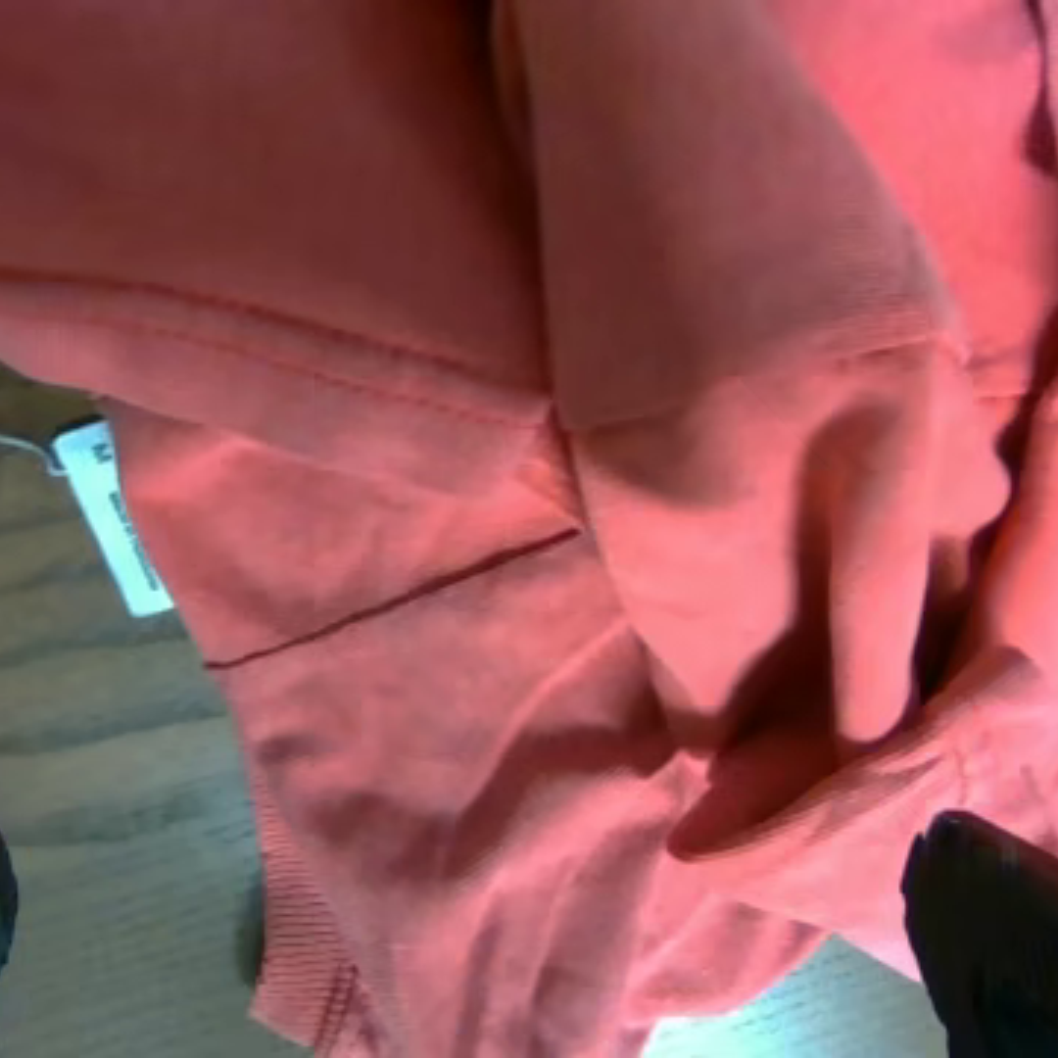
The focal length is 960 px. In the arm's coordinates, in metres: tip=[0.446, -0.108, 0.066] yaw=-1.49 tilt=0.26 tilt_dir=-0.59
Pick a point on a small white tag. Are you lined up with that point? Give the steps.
Small white tag: at (86, 451)
Going straight down, the gripper lands at: (398, 656)
Offset right in the picture ~ -0.047 m
Offset up in the picture ~ 0.031 m
Picture right, in the arm's axes = (cos(yaw), sin(yaw)) = (cos(-1.49), sin(-1.49)) = (0.081, -0.997)
Picture up, in the arm's axes = (-sin(yaw), cos(yaw)) = (0.997, 0.081)
Move = offset right * picture right + offset up * picture up = -0.047 * (0.081, -0.997) + 0.031 * (0.997, 0.081) = (0.027, 0.049) m
Target = tip + move = (0.446, -0.108) + (0.027, 0.049) = (0.473, -0.059) m
Distance to move = sqrt(0.027**2 + 0.049**2) = 0.056 m
Lined up (within 0.02 m)? 0.056 >= 0.02, so no
